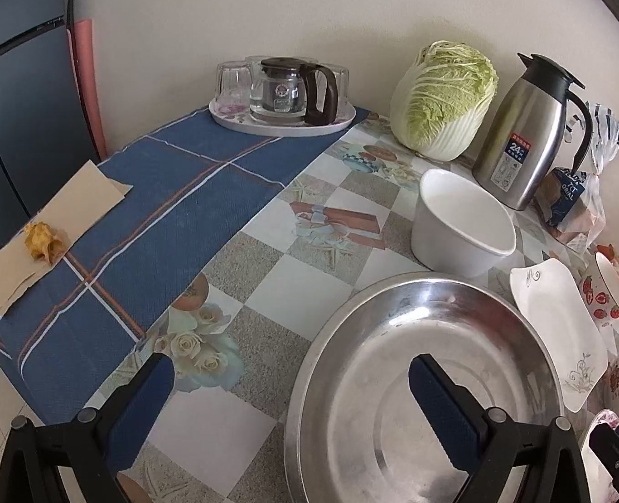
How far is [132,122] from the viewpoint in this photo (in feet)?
2.897

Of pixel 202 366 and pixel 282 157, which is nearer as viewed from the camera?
pixel 202 366

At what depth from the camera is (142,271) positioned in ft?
0.687

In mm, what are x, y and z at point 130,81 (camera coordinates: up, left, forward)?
(661, 646, 738)

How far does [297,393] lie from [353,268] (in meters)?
0.129

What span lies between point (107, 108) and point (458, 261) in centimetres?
138.9

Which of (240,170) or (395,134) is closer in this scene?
(240,170)

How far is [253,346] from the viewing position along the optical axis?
0.595ft

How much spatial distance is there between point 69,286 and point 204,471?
0.203m

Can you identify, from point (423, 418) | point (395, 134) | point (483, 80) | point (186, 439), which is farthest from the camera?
point (395, 134)

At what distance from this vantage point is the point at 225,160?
33.5cm

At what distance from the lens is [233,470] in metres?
0.122

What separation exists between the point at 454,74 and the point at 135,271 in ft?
1.476

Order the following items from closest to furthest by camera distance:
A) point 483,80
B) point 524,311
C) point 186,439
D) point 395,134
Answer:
point 186,439 < point 524,311 < point 483,80 < point 395,134

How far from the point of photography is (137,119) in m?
0.860

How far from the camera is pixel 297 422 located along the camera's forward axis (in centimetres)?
12.4

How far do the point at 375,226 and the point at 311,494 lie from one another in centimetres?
24.2

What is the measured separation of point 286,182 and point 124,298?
0.687 feet

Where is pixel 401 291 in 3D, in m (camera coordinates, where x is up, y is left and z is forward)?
(-0.028, -0.068, 0.195)

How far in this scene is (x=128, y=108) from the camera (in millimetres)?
839

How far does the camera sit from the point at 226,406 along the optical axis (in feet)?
0.493

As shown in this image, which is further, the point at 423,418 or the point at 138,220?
the point at 138,220

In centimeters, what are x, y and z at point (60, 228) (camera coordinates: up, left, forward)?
(3.5, 28.4, 22.3)
